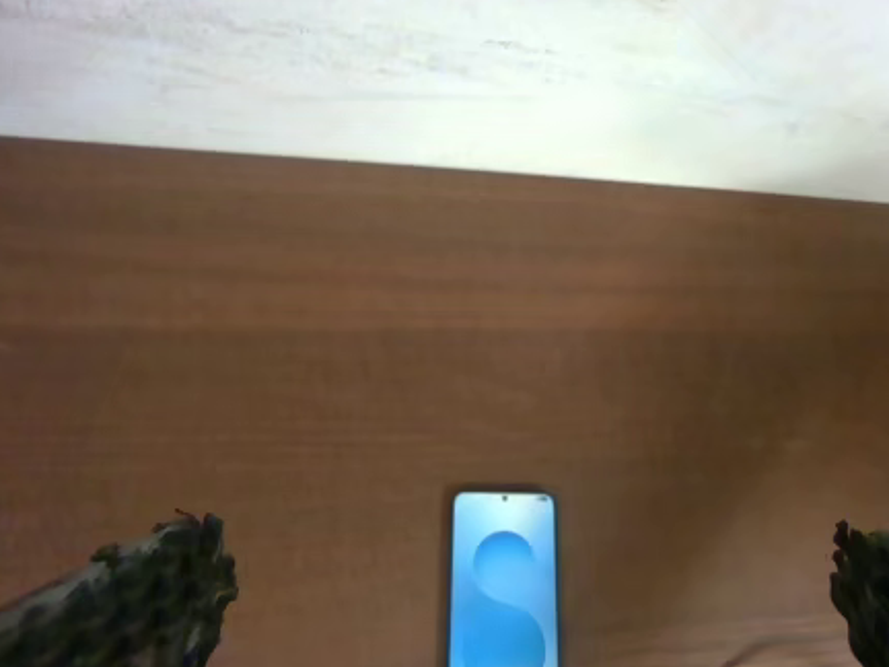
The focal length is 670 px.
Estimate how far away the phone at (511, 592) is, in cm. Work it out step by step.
Actual span ≈ 7.2 cm
Endpoints: (451, 592), (556, 592)
Span in pixels = 556 − 451 = 105 px
Depth = focal length × actual span ÷ span in pixels = 670 × 7.2 ÷ 105 = 45.9 cm
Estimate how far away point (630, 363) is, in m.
0.559
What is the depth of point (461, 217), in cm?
56.9
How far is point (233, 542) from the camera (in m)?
0.427
